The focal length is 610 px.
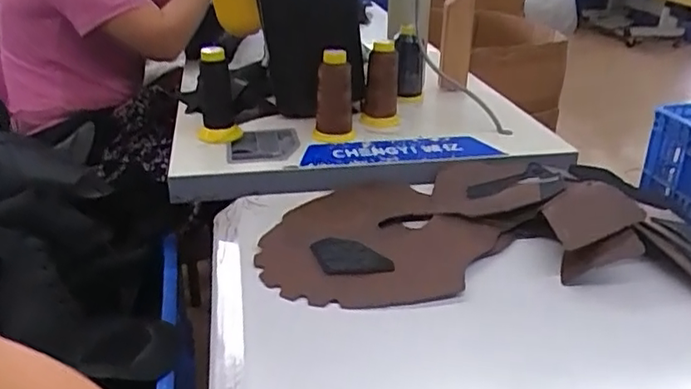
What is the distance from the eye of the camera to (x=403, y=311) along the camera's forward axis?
1.743ft

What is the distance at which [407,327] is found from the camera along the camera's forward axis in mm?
531

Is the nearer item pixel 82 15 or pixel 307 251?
pixel 307 251

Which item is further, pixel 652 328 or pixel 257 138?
pixel 257 138

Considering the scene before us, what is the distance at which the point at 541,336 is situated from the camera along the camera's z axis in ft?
1.769

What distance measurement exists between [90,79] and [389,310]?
81.3 centimetres

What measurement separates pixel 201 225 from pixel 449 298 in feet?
2.144

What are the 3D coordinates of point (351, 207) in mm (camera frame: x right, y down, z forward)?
(7, 14, 668)

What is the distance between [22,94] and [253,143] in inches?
20.33

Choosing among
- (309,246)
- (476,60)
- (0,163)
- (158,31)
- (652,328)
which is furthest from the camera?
(476,60)

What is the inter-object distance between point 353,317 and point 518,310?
5.90 inches

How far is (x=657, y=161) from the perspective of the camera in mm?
1301

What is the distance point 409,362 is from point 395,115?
0.409m

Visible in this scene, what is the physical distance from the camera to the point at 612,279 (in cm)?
58.6

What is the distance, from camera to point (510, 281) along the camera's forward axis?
0.569m

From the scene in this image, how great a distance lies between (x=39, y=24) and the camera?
1050 millimetres

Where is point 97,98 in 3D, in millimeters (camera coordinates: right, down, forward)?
(-448, -173, 1103)

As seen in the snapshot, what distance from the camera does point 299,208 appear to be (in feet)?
2.171

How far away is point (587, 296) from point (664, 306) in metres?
0.063

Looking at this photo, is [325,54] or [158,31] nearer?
[325,54]

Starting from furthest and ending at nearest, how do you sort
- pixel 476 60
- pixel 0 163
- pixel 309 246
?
pixel 476 60, pixel 0 163, pixel 309 246

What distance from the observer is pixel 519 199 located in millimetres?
646

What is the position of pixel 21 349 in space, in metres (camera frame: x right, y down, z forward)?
(-0.177, 0.084, 0.333)
